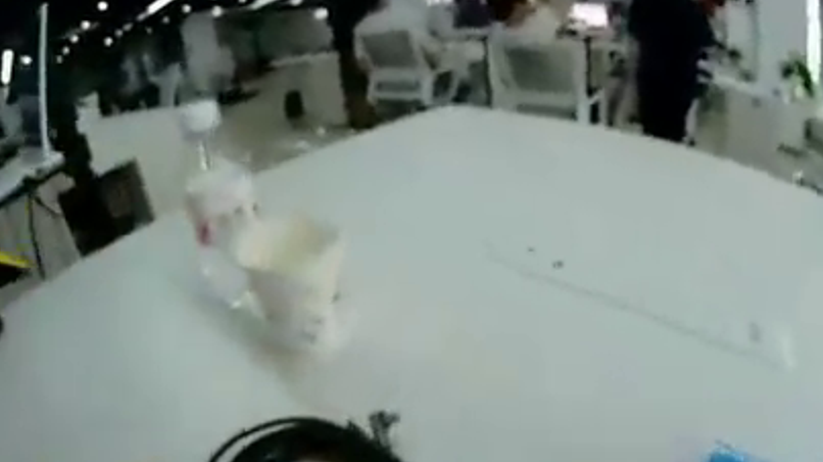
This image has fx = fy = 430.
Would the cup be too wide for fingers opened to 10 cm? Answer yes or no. No.
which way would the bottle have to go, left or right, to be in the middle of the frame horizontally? Right.
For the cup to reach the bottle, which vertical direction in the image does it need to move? Up.
